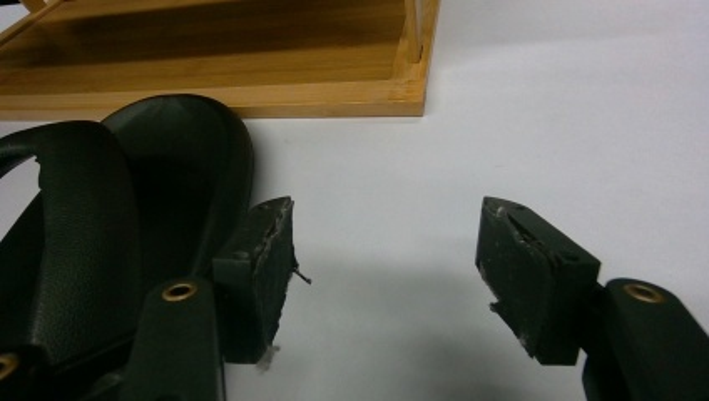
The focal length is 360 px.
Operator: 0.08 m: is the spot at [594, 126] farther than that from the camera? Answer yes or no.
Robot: Yes
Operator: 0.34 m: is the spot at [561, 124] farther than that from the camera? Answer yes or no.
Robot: No
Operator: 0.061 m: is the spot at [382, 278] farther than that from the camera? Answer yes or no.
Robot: Yes
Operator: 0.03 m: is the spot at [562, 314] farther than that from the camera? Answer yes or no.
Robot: Yes
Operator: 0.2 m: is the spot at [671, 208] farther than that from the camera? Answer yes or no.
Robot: No
